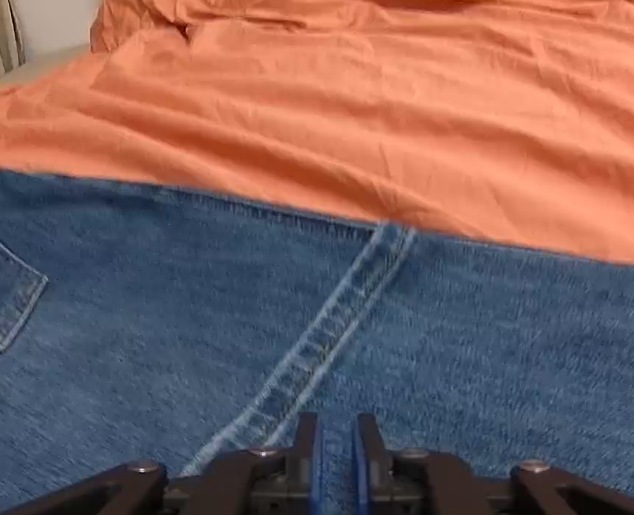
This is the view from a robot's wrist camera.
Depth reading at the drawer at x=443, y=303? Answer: drawer not found
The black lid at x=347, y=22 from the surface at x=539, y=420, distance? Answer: no black lid visible
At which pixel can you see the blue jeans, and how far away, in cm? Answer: x=342, y=330, 23.1 centimeters
